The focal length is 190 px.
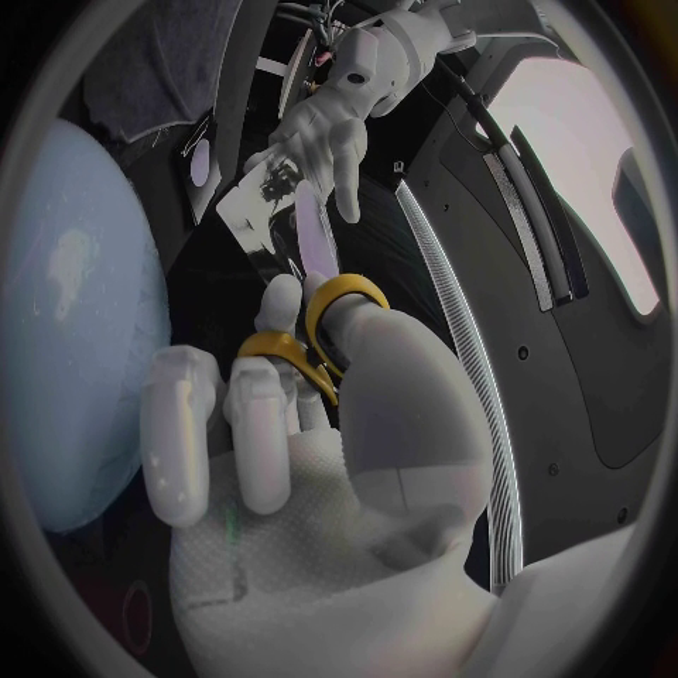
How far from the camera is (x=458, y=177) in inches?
57.53

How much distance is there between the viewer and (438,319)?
149.9 centimetres

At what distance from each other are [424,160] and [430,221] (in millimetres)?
874

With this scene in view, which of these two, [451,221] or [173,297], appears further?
[451,221]

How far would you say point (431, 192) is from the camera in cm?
184.1

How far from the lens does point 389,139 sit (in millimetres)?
1984

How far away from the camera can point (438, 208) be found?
5.708 ft

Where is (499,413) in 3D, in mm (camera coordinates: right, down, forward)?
(1131, 413, 978)

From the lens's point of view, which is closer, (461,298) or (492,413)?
(492,413)

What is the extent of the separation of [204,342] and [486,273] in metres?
1.826

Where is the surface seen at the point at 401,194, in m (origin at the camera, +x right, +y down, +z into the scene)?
(0.981, -1.669, 2.368)

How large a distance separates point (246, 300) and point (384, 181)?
263.2 centimetres

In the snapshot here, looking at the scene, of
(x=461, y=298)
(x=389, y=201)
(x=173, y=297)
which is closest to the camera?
(x=173, y=297)

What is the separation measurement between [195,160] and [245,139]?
5.563ft

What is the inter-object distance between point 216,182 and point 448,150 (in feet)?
8.164

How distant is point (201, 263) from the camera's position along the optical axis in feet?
2.155

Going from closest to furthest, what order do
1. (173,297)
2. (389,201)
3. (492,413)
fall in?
(173,297) < (492,413) < (389,201)

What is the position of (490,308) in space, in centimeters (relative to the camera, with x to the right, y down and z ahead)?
(119.0, -17.8, 115.5)

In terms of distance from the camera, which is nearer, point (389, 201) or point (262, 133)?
point (262, 133)

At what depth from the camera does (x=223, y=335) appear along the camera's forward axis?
1.986 ft

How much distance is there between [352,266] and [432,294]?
0.957 m

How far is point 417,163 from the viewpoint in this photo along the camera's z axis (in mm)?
2112

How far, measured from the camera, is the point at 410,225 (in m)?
2.154
